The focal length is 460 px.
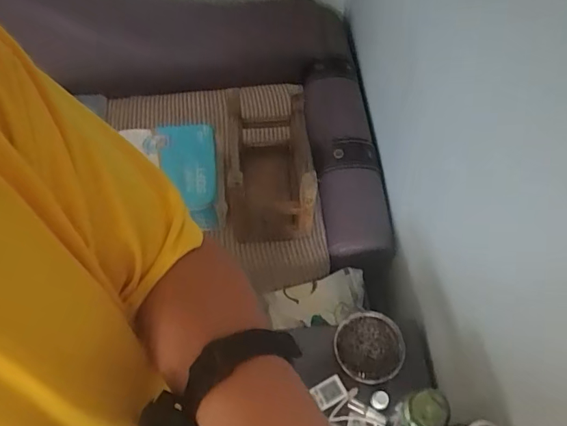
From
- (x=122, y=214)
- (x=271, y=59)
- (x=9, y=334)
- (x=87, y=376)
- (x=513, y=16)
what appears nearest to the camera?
(x=9, y=334)

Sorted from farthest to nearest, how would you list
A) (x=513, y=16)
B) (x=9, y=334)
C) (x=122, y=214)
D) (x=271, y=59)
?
(x=271, y=59), (x=513, y=16), (x=122, y=214), (x=9, y=334)

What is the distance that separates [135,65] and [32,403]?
1.65 meters

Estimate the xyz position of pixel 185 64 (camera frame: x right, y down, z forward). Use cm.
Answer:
(-34.5, -52.3, 163.8)

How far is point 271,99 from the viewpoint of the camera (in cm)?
149.4

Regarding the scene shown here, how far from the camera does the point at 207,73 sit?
163.5 centimetres

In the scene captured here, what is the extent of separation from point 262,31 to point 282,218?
0.68m

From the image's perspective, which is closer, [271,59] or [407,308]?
[407,308]

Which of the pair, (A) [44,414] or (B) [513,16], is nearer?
(A) [44,414]

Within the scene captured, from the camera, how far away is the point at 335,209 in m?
1.23

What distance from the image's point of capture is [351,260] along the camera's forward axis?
1185mm

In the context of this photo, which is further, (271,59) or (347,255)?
(271,59)

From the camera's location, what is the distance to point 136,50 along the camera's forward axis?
65.10 inches

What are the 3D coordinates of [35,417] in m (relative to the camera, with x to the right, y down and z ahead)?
(-0.126, 0.104, 0.236)

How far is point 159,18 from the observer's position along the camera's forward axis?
1.60 meters

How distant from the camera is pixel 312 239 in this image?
1.18m

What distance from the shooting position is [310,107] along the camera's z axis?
1513mm

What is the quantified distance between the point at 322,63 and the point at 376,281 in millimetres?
679

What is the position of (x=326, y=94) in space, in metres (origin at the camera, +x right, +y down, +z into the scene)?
(0.135, -0.369, 1.450)

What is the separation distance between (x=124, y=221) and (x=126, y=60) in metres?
1.56

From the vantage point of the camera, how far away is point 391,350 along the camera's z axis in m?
0.99

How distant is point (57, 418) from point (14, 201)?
0.12m

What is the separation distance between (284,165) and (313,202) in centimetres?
27.7
